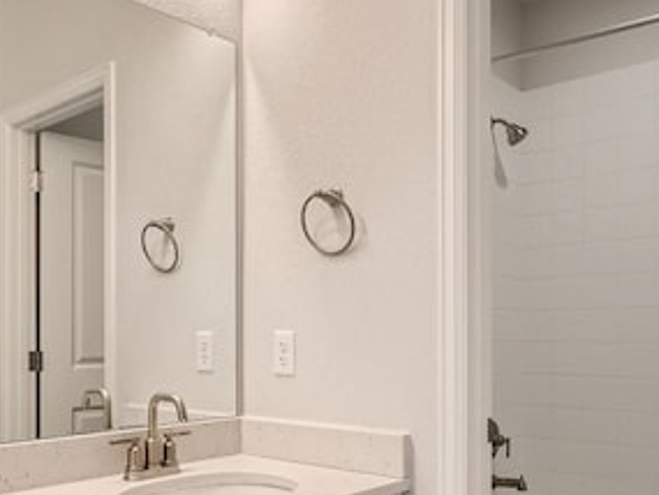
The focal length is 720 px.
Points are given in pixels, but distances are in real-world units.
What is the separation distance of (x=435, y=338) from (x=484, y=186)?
0.37m

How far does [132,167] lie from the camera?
1940 millimetres

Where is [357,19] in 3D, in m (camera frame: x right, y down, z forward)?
(0.07, -0.56, 1.91)

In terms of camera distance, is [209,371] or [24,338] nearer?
[24,338]

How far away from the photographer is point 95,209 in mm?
1841

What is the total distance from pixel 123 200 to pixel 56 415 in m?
0.58

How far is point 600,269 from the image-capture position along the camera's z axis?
3.16 m

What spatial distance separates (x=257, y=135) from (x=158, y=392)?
30.6 inches

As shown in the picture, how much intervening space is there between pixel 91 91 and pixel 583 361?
7.61 ft

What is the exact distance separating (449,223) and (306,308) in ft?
1.60

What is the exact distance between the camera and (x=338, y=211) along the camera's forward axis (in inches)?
74.2

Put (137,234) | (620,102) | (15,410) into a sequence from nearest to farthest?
(15,410) → (137,234) → (620,102)

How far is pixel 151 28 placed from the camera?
1991 mm

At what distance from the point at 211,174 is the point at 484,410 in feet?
3.34

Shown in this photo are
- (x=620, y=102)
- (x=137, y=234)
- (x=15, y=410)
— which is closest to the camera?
(x=15, y=410)

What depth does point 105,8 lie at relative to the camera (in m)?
1.88

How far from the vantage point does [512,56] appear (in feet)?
10.9

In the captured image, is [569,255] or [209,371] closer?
[209,371]

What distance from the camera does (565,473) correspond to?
313 cm

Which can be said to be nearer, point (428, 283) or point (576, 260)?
point (428, 283)

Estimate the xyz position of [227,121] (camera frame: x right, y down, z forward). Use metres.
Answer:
(-0.30, -0.36, 2.15)

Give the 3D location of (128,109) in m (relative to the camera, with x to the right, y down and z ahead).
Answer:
(-0.53, -0.35, 1.94)

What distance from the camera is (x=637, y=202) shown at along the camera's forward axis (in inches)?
122
